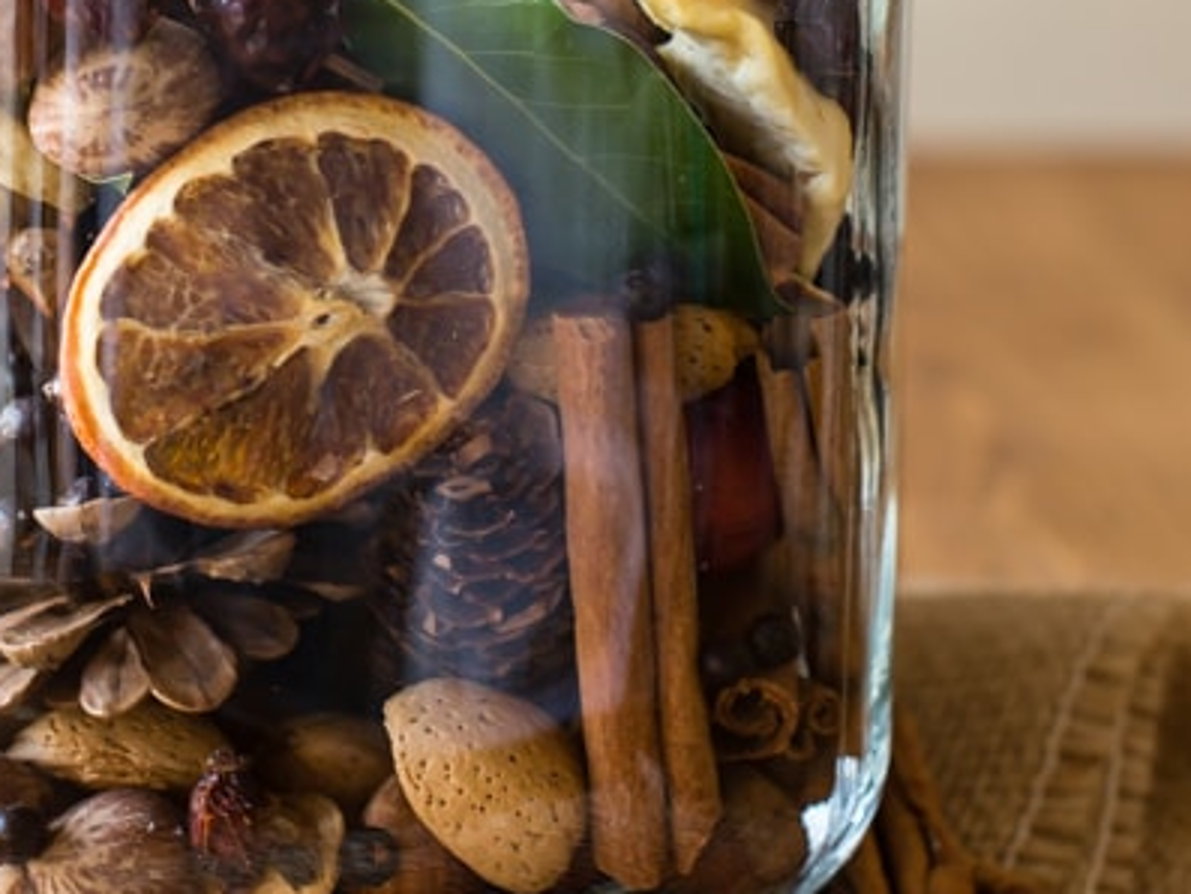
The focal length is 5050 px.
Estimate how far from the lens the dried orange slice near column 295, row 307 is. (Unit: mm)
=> 612
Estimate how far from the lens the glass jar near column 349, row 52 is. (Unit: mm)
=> 617
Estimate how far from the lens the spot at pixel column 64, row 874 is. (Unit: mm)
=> 626
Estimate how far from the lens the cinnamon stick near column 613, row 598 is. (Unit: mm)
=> 627
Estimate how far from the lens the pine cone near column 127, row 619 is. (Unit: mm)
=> 626
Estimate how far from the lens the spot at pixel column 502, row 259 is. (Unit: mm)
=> 616
